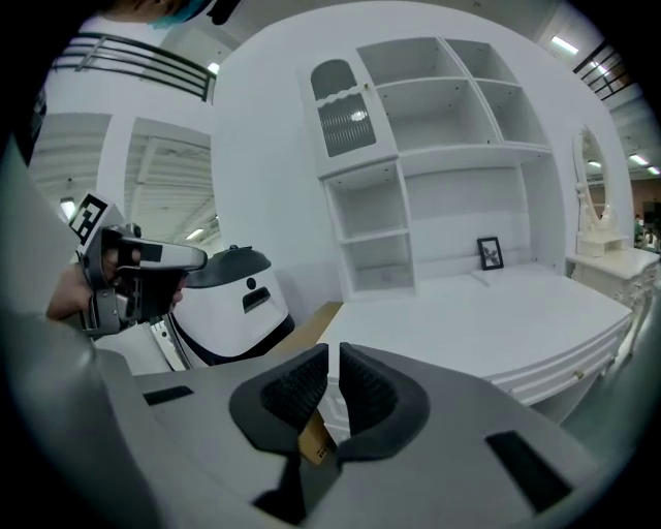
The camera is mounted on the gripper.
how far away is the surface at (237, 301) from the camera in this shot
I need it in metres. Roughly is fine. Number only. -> 0.58
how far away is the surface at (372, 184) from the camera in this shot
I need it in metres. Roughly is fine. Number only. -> 0.68
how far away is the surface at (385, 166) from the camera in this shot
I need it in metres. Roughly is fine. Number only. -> 0.49
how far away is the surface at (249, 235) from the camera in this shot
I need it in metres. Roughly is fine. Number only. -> 1.11
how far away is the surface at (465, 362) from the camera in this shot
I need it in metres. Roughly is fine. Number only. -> 0.22
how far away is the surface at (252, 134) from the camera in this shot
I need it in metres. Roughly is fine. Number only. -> 0.91
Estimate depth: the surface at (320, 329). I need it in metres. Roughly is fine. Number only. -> 0.64
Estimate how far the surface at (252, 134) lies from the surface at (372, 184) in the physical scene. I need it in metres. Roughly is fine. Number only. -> 1.04
